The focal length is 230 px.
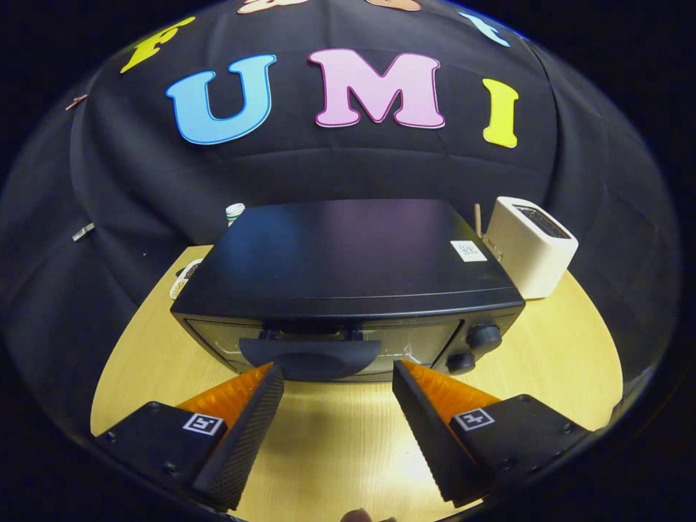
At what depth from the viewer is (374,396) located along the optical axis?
253 millimetres

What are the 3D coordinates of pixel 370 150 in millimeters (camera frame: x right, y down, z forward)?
(71, -378, 622)

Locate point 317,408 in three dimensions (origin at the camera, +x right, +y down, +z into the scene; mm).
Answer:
(-38, 220, 243)

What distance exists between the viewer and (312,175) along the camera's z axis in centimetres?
66.2

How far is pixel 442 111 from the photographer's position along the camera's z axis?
52.6 cm

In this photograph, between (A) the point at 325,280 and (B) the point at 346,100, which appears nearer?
(A) the point at 325,280

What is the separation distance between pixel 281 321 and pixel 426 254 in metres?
0.150

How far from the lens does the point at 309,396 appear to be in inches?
10.28

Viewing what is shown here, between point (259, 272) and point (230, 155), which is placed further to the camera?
point (230, 155)

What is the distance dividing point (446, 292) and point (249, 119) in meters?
0.707

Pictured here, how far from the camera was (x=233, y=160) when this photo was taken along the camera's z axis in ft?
1.952

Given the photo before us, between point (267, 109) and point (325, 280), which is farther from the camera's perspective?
point (267, 109)

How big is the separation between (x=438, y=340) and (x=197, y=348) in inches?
14.26

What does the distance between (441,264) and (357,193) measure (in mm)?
569

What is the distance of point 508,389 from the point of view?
21.6 centimetres

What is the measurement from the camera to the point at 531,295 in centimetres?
37.1

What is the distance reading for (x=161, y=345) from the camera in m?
0.300

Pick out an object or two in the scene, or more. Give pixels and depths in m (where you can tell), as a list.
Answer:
- door (304, 344)
- counter (333, 428): 0.215 m
- black toaster oven (347, 268)
